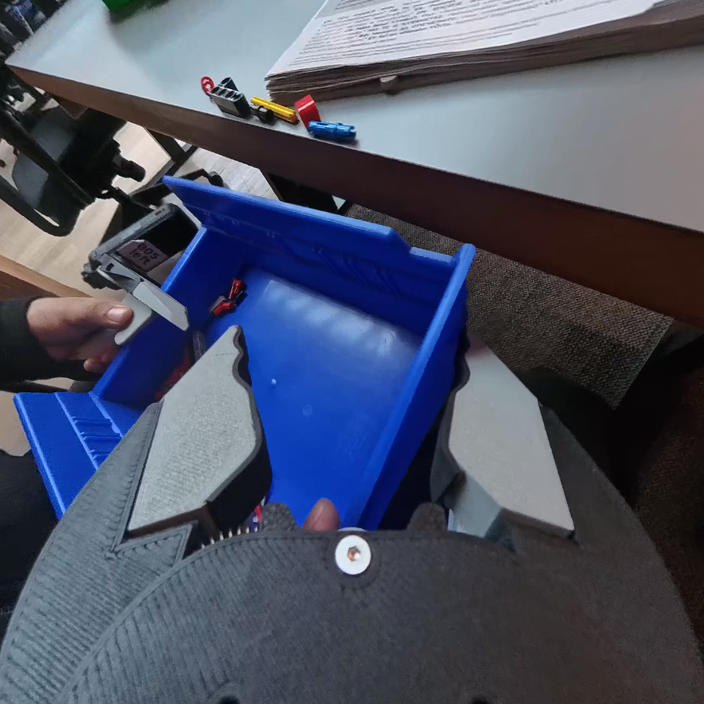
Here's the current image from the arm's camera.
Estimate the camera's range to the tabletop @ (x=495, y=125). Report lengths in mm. The tabletop @ (x=495, y=125) has a depth from the camera of 100 mm.
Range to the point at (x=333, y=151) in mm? The point at (x=333, y=151) appears at a camera distance of 129 mm.
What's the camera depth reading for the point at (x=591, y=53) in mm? Measured from the camera, the point at (x=591, y=53) is 96 mm away.
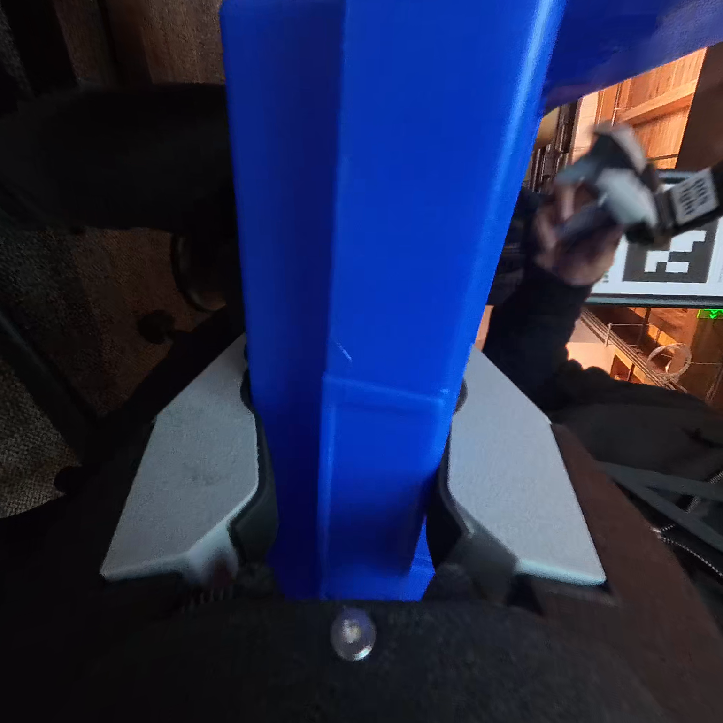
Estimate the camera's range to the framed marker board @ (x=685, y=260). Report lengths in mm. The framed marker board @ (x=685, y=260) has a depth from the camera of 723 mm.
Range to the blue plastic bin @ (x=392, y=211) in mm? The blue plastic bin @ (x=392, y=211) appears at a camera distance of 57 mm.
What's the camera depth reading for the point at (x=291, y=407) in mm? Measured from the camera, the point at (x=291, y=407) is 84 mm away.
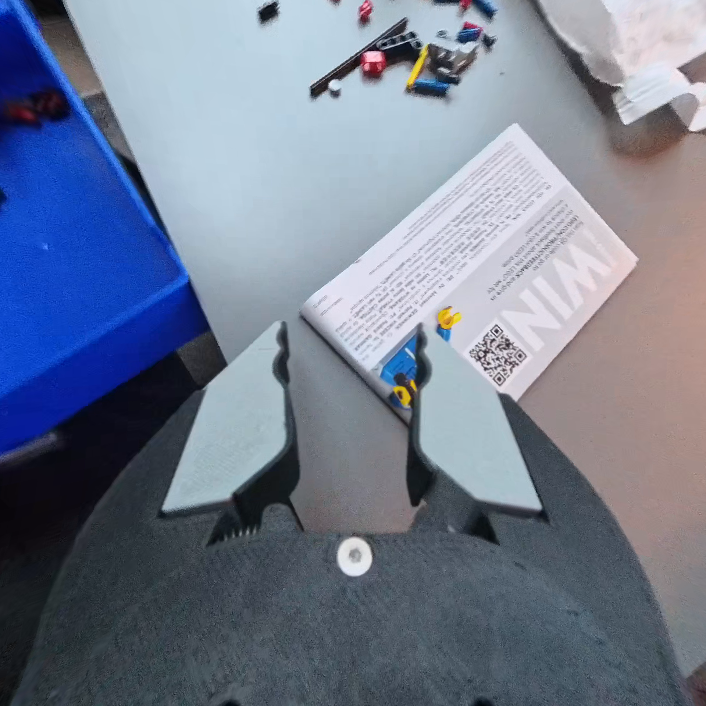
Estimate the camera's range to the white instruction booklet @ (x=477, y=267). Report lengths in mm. The white instruction booklet @ (x=477, y=267) has a depth from the camera of 191 mm.
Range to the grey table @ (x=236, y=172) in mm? The grey table @ (x=236, y=172) appears at a camera distance of 182 mm.
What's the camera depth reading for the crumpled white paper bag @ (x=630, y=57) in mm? Measured from the camera, the crumpled white paper bag @ (x=630, y=57) is 206 mm away.
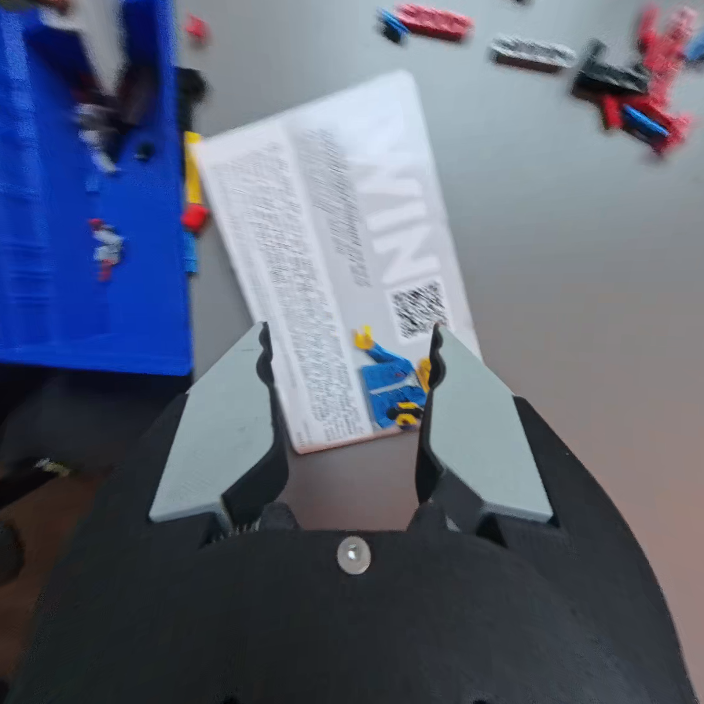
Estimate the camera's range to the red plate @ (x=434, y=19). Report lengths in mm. The red plate @ (x=434, y=19) has a depth from the camera of 153 mm.
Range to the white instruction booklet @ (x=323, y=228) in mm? The white instruction booklet @ (x=323, y=228) appears at a camera distance of 176 mm.
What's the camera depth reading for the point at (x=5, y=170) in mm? Measured from the camera, the point at (x=5, y=170) is 246 mm away.
